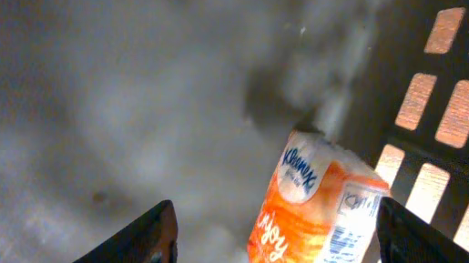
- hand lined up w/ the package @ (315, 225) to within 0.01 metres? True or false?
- false
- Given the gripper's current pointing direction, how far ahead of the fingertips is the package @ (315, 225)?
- It's 0.6 inches.
